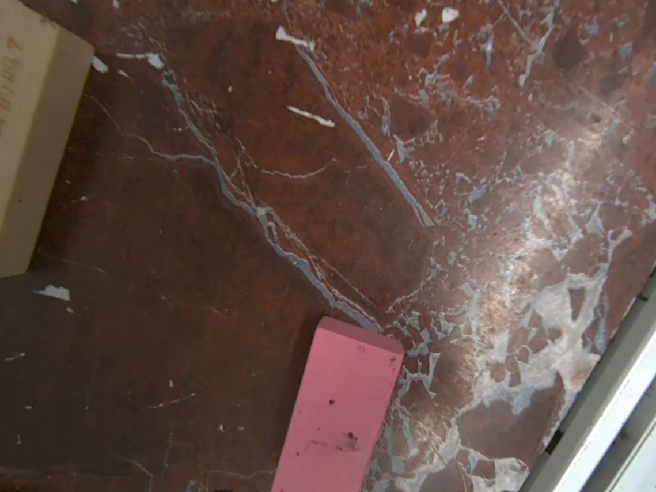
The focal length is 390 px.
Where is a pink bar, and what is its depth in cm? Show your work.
Position in the image: (353, 364)
Opposite edges: (294, 408), (377, 434)
Size in the image = √((377 - 294)² + (434 - 408)²) = 87 px
Real size ≈ 2.8 cm
Distance = focal length × real size / size in the image = 390 × 2.8 / 87 = 12.6 cm
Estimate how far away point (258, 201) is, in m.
0.129
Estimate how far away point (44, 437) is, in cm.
14.6
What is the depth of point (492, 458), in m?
0.143
